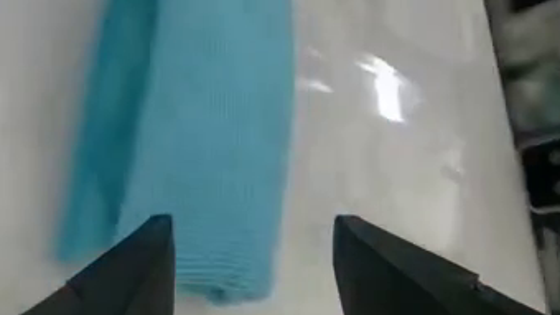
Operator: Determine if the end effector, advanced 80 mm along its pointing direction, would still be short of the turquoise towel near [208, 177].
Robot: no
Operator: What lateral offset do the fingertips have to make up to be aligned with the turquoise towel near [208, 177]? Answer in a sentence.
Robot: The left/right gap between the gripper fingers and the turquoise towel near [208, 177] measures 10 mm left.
